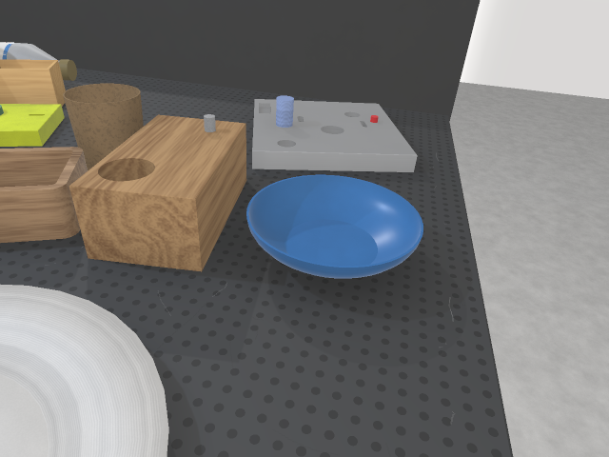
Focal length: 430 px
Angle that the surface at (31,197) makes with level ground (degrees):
90°
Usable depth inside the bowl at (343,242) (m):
0.03 m
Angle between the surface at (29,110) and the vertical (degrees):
90°
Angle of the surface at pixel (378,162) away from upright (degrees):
0°
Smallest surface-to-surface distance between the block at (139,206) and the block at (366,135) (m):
0.03 m
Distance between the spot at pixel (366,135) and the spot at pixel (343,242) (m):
0.22 m
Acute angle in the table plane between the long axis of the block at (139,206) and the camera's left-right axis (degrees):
84°
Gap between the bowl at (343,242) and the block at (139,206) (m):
0.03 m
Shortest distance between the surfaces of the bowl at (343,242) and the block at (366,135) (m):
0.09 m
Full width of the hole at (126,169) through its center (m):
0.04 m
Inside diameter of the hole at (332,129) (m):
0.03 m
